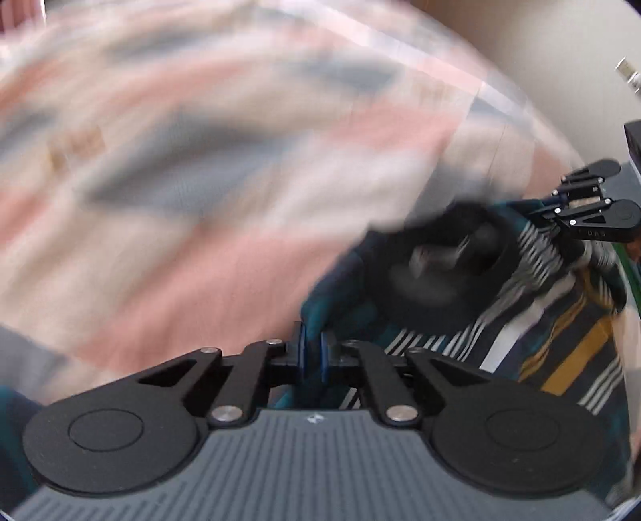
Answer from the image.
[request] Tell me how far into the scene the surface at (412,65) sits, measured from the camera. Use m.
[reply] approx. 0.479 m
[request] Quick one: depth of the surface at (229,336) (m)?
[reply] approx. 0.183 m
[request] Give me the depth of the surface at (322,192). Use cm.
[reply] approx. 25.9 cm
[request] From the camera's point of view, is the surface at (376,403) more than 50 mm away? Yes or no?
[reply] yes
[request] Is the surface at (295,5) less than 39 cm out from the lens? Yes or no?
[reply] no
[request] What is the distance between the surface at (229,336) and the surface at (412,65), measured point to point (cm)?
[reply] approx. 57.7 cm
